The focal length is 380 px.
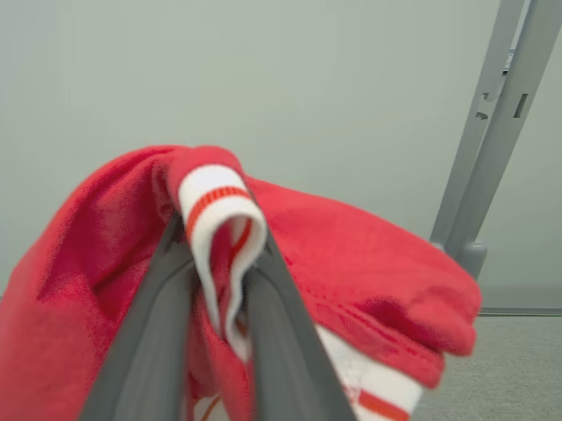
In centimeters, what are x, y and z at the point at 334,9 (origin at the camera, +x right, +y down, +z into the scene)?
(6.4, -24.1, 45.0)

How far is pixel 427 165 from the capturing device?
584 millimetres

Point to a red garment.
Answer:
(352, 259)

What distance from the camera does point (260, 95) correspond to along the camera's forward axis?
1.654 feet

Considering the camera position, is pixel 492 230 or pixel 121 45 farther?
pixel 492 230

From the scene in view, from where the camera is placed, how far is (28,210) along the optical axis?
58.5 cm

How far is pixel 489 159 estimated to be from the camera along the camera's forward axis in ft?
1.93

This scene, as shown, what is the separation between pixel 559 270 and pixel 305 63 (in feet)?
1.83

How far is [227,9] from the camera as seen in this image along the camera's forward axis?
437 mm

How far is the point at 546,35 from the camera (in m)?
0.49

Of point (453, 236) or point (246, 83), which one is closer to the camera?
point (246, 83)

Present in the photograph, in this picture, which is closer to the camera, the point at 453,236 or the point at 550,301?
the point at 453,236

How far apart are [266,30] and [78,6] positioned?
240mm

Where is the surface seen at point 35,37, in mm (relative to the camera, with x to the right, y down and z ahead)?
(-320, -229, 427)

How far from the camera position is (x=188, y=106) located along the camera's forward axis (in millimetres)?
504

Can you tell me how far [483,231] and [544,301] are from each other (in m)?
0.21

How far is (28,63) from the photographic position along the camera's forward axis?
0.44 m

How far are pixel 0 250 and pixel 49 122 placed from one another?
12.36 inches
